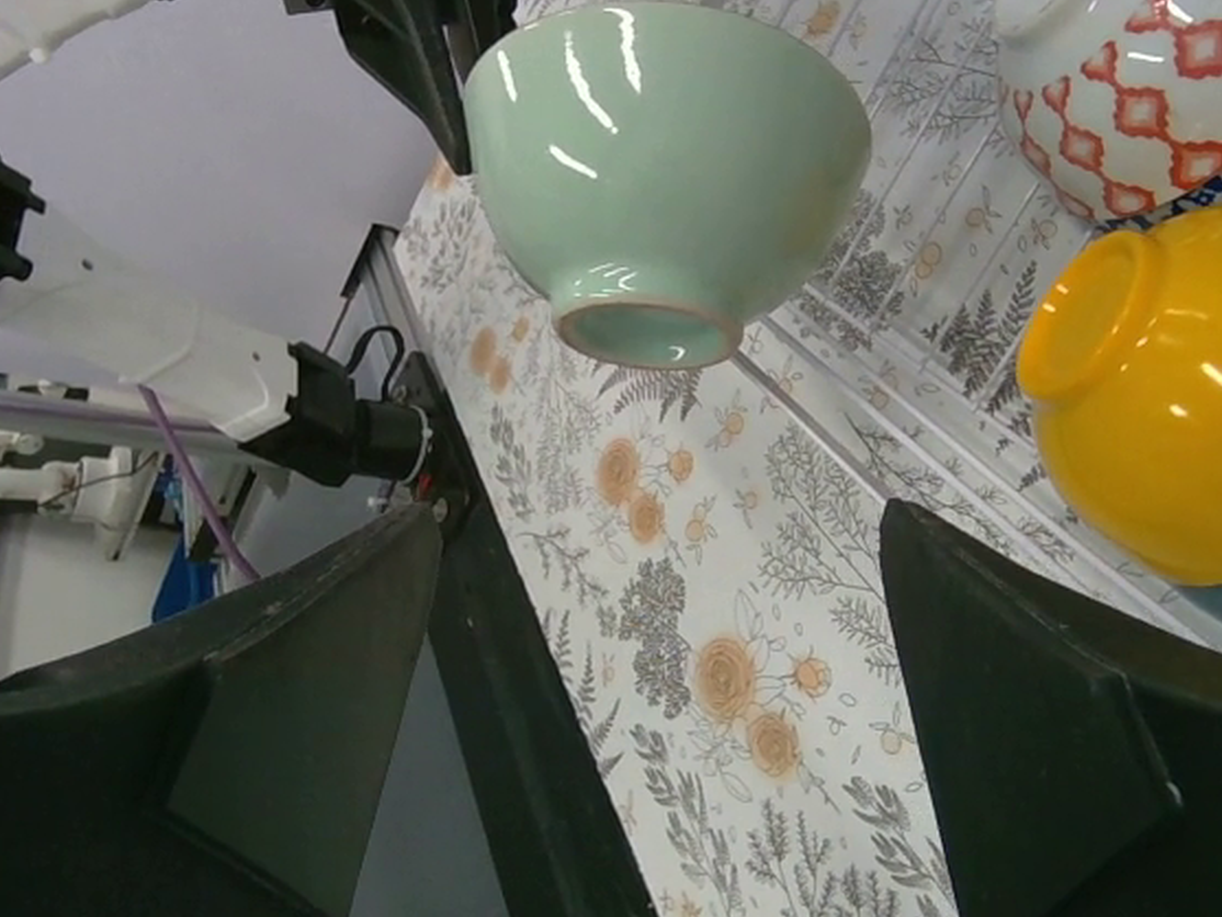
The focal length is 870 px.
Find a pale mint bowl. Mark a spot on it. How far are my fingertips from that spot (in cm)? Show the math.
Where the fingertips would meet: at (657, 520), depth ~ 14.9 cm
Pale mint bowl: at (672, 152), depth ~ 20.4 cm
Forward = object depth - fingertip depth = 20.4 - 14.9 = 5.5 cm
Right of the fingertips ~ 0.3 cm
Down from the fingertips ~ -8.0 cm
Distance = sqrt(forward**2 + right**2 + down**2) = sqrt(5.5**2 + 0.3**2 + (-8.0)**2) = 9.7 cm
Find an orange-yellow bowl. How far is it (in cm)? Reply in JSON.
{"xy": [1194, 365], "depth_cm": 20.8}
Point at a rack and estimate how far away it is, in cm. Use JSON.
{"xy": [915, 310], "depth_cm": 37.9}
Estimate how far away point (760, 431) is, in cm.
43.6
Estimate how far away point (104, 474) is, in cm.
148.4
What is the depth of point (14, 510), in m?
2.655
